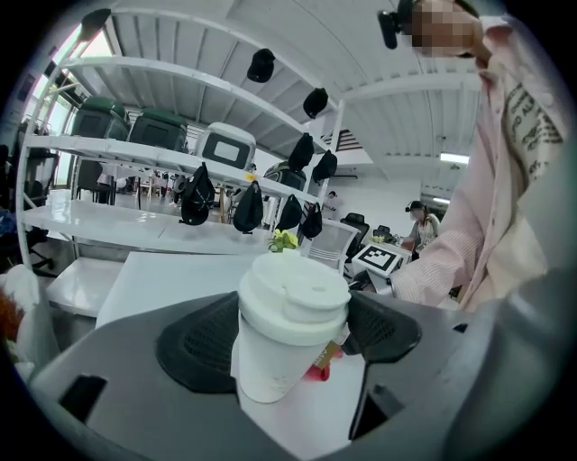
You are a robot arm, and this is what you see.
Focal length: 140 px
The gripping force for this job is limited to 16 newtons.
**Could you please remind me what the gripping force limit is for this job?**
16 newtons.

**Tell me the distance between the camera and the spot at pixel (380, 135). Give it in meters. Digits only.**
2.23

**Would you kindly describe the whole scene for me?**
A gripper is holding a white lidded cup in a bright indoor space with a white ceiling. Behind it are white shelves with large containers and hanging black items that look like bags and caps. A person in a light pink top stands close by on the right, and another person is visible in the background.

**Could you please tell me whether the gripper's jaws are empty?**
No, the jaws are not empty.

